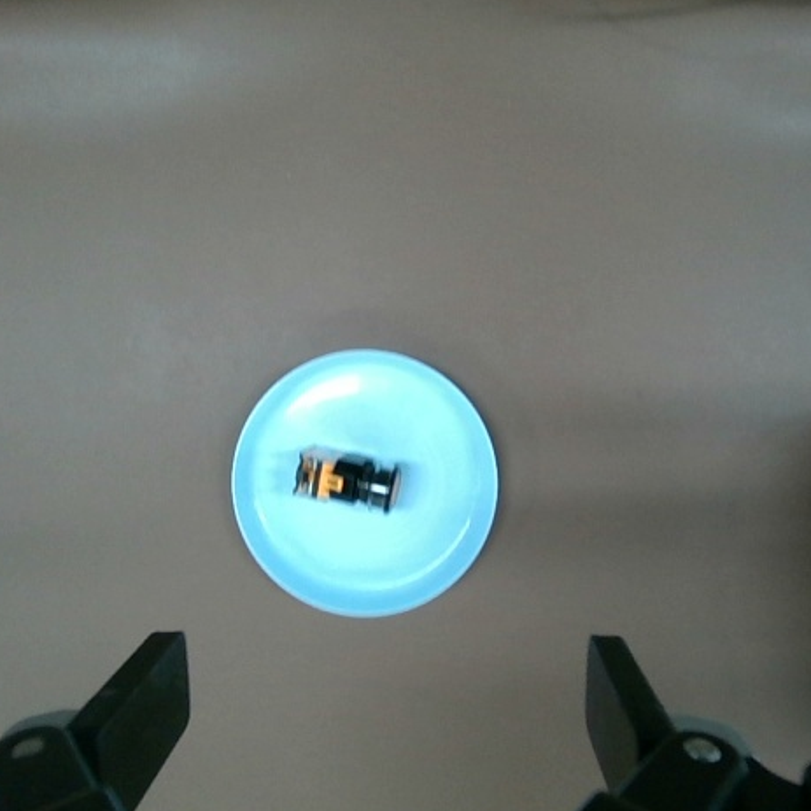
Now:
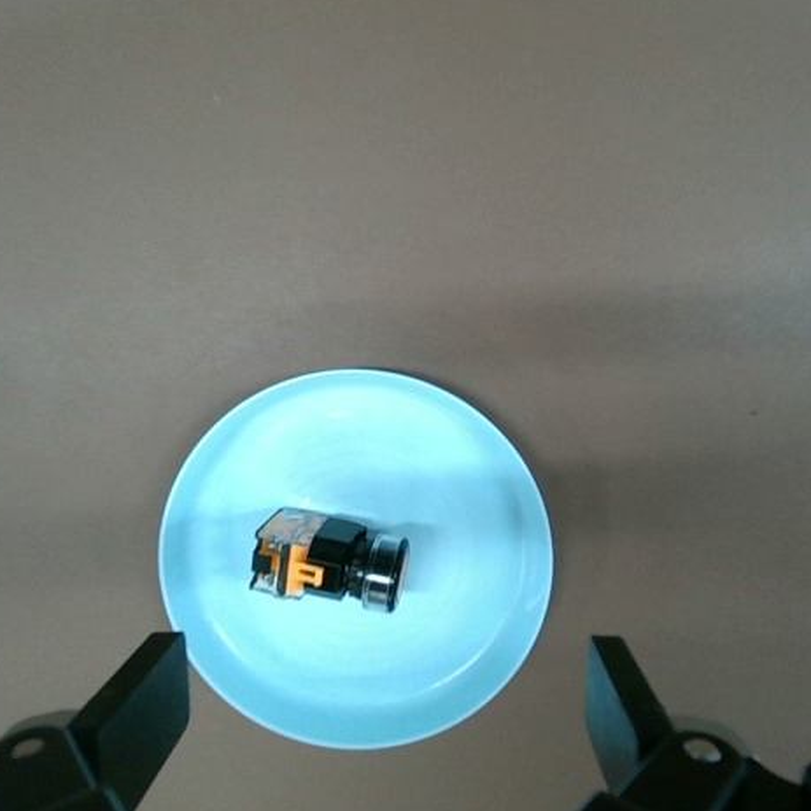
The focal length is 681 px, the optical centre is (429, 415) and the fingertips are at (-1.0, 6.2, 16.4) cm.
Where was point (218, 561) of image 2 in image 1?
[271, 480]
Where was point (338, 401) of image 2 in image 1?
[359, 372]
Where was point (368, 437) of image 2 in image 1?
[377, 398]
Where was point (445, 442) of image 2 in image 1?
[430, 405]
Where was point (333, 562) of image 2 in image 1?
[350, 476]
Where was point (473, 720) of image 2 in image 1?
[441, 598]
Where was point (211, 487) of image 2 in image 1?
[269, 428]
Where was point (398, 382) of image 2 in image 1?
[400, 363]
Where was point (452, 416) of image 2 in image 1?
[435, 387]
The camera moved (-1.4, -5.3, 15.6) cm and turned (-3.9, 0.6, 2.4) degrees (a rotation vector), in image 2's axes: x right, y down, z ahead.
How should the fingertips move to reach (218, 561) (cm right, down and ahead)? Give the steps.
Match in image 1: (271, 480)
Lens distortion: small
With the camera's turn undone = (271, 480) rotated by (3.9, -0.6, -2.4) degrees = (266, 440)
Disparity in y = 440 - 561 = -121 px
Pixels from centre = 440 - 415 = 25 px
Depth = (focal length · move down - pixels from centre · move ahead) / disparity = (681 · (-5.3) - 25 · 15.6) / (-121) = (-3609.3 - 390) / (-121) = -3999.3 / (-121) = 33.1 cm
Right of the camera = (x - centre x) · depth / focal length = (218 - 429) · 33.1 / 681 = -10.3 cm
Down from the camera = (y - centre y) · depth / focal length = (561 - 415) · 33.1 / 681 = 7.1 cm
From the fingertips = (right, down, depth) - fingertips = (-10.3, 7.1, 33.1) - (-1.0, 6.2, 16.4) = (-9.3, 0.9, 16.7) cm
Is that point where the fingertips would close? no
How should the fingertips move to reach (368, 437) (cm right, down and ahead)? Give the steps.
Match in image 1: (377, 398)
Lens distortion: small
With the camera's turn undone = (377, 398) rotated by (3.9, -0.6, -2.4) degrees = (368, 354)
Disparity in y = 354 - 437 = -83 px
Pixels from centre = 354 - 415 = -61 px
Depth = (focal length · move down - pixels from centre · move ahead) / disparity = (681 · (-5.3) - (-61) · 15.6) / (-83) = (-3609.3 - (-951.6)) / (-83) = -2657.7 / (-83) = 32.0 cm
Right of the camera = (x - centre x) · depth / focal length = (368 - 429) · 32.0 / 681 = -2.9 cm
Down from the camera = (y - centre y) · depth / focal length = (437 - 415) · 32.0 / 681 = 1.0 cm
From the fingertips = (right, down, depth) - fingertips = (-2.9, 1.0, 32.0) - (-1.0, 6.2, 16.4) = (-1.9, -5.2, 15.6) cm
Is that point where the fingertips would close? no
